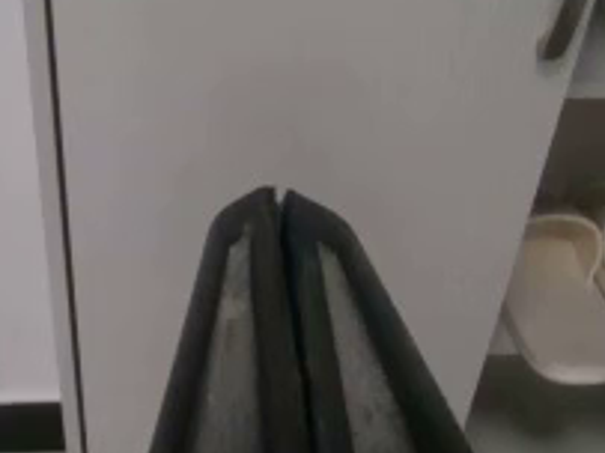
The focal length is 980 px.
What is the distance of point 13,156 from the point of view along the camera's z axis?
33.67 inches

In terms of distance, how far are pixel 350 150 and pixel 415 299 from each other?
0.12 meters

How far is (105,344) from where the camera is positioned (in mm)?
591

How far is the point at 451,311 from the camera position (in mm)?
628

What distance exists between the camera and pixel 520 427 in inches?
39.82

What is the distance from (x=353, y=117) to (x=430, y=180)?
0.214 ft

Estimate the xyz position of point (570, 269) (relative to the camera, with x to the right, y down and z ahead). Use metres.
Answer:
(0.218, 0.036, 0.832)

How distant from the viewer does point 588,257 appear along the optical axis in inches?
32.85

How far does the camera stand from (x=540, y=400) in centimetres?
103.6

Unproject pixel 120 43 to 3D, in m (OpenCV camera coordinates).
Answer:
(-0.089, -0.088, 0.467)

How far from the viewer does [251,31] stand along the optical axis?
478mm

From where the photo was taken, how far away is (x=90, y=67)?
1.546ft

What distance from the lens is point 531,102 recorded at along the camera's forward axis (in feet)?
1.76

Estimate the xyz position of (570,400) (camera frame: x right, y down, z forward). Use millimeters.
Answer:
(275, 182, 1043)
